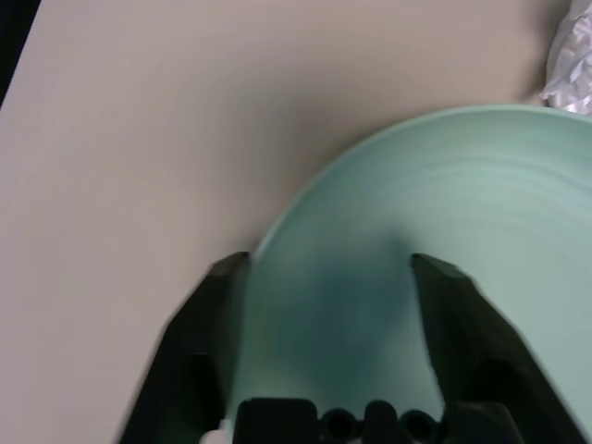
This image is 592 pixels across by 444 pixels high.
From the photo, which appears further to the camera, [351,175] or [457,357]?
[351,175]

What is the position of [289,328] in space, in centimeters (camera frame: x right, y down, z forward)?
(-0.3, 4.0, 13.7)

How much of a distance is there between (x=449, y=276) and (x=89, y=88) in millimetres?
155

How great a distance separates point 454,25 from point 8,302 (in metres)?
0.214

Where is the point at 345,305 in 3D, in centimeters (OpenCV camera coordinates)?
(1.9, 3.1, 13.8)

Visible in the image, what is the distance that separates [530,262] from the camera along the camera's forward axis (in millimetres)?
137

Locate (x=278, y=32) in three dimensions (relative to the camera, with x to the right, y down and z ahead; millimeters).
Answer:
(-7, -78, 148)

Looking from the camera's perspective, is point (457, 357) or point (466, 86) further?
point (466, 86)

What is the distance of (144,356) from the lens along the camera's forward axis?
143mm

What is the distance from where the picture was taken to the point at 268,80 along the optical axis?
0.483 feet

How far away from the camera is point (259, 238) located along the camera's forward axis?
0.472 feet

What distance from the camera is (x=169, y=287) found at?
0.471ft

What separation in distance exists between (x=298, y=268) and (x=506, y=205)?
8.4 cm

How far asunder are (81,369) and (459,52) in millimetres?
199

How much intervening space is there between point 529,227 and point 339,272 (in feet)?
0.246

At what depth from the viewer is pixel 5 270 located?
146 millimetres

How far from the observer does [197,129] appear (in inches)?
5.78

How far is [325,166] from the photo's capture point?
0.142m

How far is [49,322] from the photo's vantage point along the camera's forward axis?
14.5 cm

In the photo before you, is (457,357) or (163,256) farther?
(163,256)
